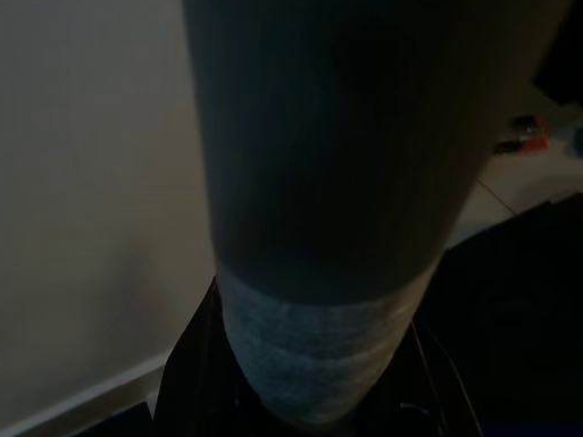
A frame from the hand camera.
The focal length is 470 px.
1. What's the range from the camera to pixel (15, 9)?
About 0.287 meters
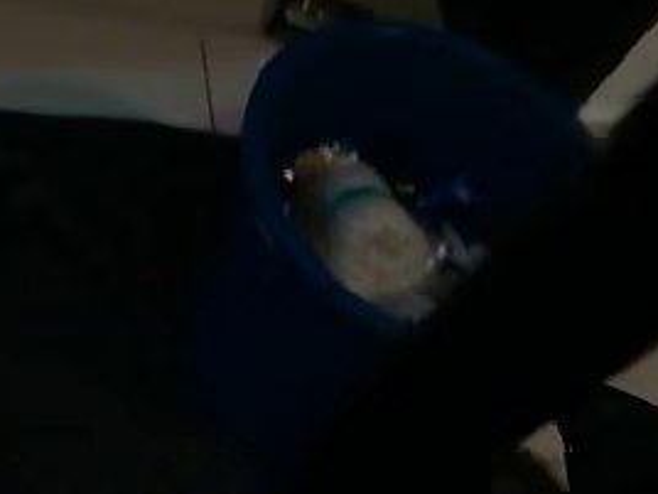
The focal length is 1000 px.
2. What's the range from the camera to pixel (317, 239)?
About 0.711 meters
